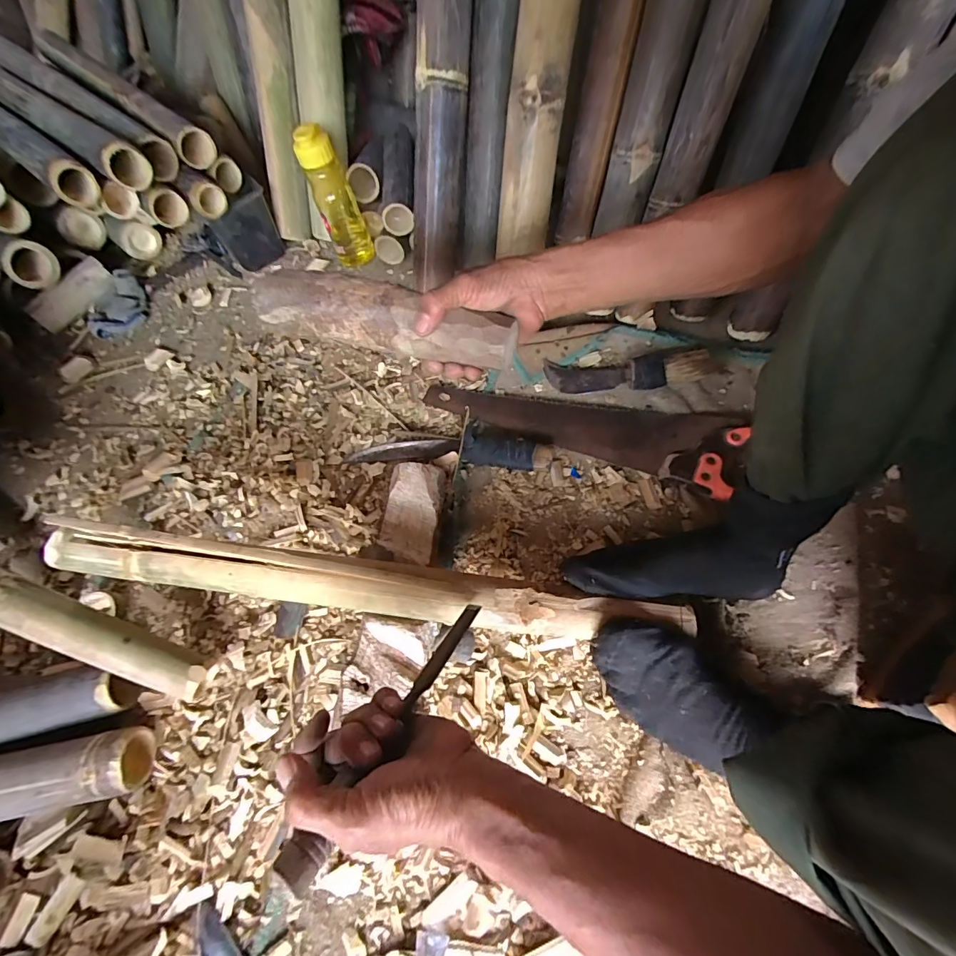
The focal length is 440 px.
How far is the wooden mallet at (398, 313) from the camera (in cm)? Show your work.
Edge pixels: (249, 289), (516, 345)
True size ≈ 26.0 cm
Size in pixels = √((516 − 249)² + (345 − 289)²) = 273 px
Depth = focal length × true size ÷ size in pixels = 440 × 26.0 ÷ 273 = 41.9 cm
